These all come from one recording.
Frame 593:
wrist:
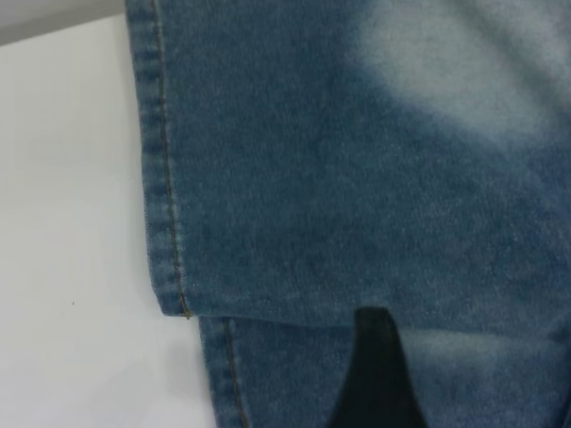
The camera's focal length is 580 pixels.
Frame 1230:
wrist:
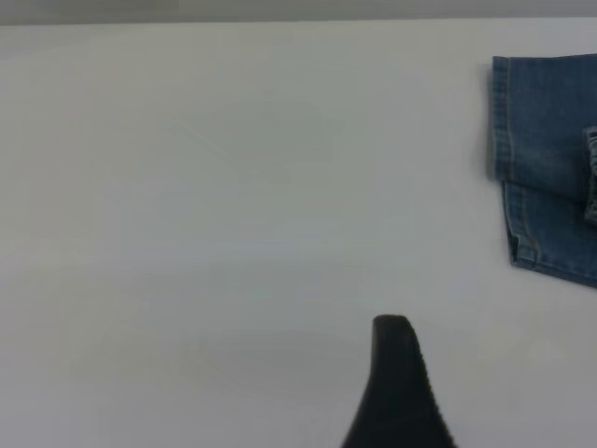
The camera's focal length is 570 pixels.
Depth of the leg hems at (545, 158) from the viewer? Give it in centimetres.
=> 54cm
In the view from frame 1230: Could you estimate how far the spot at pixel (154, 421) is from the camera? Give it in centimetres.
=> 41cm
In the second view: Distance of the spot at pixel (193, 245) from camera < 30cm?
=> no
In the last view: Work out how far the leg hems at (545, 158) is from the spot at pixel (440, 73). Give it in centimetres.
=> 17cm
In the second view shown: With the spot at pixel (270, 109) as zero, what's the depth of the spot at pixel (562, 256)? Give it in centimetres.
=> -11cm
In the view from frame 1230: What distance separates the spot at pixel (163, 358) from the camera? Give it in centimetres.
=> 44cm
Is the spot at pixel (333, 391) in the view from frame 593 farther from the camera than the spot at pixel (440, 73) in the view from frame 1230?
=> no
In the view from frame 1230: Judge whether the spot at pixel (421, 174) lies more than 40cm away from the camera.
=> yes
